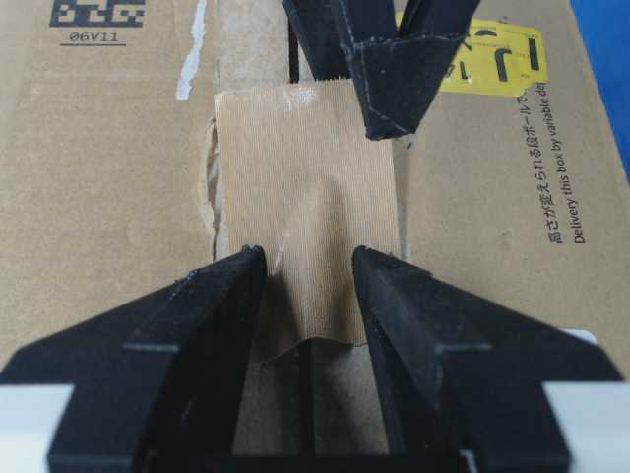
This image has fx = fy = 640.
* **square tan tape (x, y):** (x=305, y=177)
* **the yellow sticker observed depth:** 21.3 cm
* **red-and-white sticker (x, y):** not in the image
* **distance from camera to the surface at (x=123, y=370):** 9.1 cm
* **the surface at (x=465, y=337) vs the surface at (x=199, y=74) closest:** the surface at (x=465, y=337)
